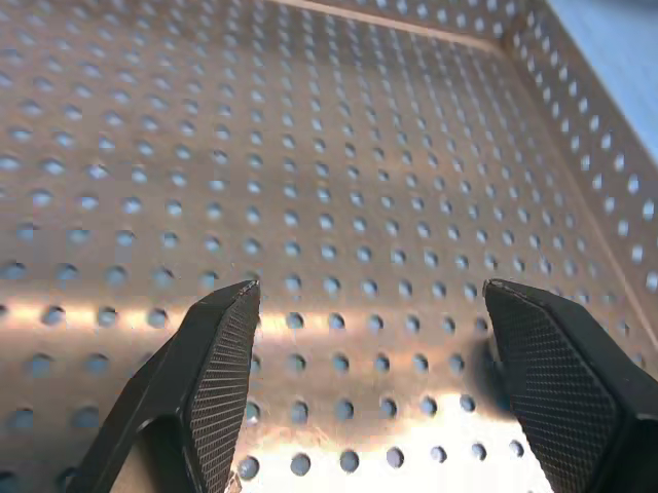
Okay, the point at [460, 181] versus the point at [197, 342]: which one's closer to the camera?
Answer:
The point at [197, 342]
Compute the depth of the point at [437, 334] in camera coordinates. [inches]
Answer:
6 in
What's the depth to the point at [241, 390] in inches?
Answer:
3 in
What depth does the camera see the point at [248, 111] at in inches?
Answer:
8 in
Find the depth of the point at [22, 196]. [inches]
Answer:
6 in
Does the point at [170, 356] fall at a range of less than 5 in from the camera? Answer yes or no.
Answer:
Yes
